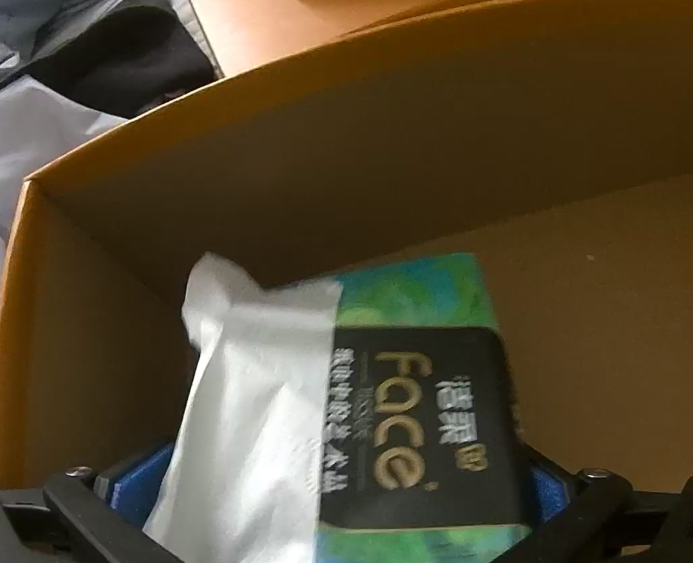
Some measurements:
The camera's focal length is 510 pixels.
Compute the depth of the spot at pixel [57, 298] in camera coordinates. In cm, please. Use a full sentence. The range from the camera to the spot at pixel [57, 298] is 14.1 cm.
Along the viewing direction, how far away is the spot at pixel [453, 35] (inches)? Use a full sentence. The spot at pixel [453, 35] is at a depth of 5.1 in.
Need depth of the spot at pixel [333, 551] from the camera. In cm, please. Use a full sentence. The spot at pixel [333, 551] has a depth from the camera of 8.7 cm.
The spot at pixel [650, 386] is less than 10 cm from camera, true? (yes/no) no
